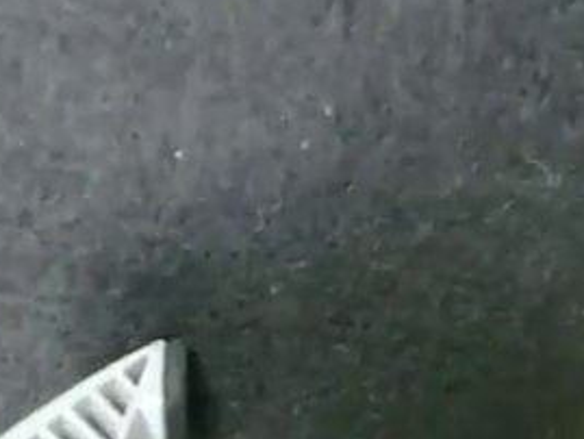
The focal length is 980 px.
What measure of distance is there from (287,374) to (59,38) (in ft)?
0.159

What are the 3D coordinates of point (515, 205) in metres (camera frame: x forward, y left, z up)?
(0.118, -0.026, 0.002)

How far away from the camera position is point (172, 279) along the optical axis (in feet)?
0.375

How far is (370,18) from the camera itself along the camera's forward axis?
11.2 cm

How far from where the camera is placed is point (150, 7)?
4.26 inches

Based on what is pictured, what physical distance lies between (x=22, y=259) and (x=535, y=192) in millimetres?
60

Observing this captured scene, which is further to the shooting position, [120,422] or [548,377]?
[548,377]

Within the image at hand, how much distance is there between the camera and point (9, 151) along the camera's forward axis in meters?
0.107

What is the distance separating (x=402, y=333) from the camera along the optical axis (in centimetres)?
12.1

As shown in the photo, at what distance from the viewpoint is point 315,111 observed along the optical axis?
11.2 centimetres

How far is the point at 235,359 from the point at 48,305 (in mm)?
24

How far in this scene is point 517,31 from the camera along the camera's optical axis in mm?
115

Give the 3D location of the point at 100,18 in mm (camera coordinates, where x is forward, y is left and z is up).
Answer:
(108, 21, 22)

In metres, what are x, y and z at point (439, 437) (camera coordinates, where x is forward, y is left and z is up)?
(0.126, -0.019, -0.028)

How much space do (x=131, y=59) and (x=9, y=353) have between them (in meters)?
0.036

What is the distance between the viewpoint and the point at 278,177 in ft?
0.368

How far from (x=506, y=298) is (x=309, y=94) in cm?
3.5

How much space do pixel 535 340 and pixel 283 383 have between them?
32 millimetres

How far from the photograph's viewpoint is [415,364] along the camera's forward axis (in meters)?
0.123
